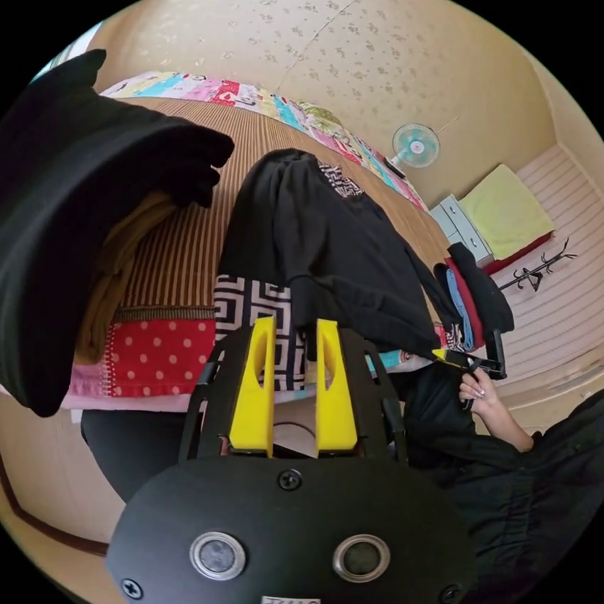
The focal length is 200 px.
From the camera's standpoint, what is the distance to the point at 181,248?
0.21m

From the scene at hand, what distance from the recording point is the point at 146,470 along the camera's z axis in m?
0.10

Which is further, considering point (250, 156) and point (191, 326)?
point (250, 156)

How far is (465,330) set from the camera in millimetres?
622

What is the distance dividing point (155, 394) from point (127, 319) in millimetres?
81

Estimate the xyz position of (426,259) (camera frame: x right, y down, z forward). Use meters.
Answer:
(0.523, -0.190, 0.741)

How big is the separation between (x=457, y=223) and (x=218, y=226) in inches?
101.10

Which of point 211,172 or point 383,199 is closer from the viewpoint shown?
point 211,172

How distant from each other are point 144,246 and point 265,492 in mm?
267

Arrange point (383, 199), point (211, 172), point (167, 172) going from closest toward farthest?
point (167, 172) < point (211, 172) < point (383, 199)

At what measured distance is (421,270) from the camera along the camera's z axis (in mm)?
542

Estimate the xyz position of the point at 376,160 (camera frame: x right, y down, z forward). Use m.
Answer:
(0.540, -1.048, 1.216)

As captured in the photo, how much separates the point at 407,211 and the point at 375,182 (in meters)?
0.23

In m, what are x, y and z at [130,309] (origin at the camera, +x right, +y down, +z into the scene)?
(-0.175, 0.003, 0.160)

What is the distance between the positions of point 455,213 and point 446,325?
7.072 feet

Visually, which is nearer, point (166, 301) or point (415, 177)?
point (166, 301)

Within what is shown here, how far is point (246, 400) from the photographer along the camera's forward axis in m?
0.07

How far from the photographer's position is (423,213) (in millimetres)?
1151

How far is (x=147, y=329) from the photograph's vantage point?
0.531 feet

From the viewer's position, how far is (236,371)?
82mm

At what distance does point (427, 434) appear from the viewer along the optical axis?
36.0cm

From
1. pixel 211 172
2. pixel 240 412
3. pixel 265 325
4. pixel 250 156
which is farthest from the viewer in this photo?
pixel 250 156

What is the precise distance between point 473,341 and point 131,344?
954mm
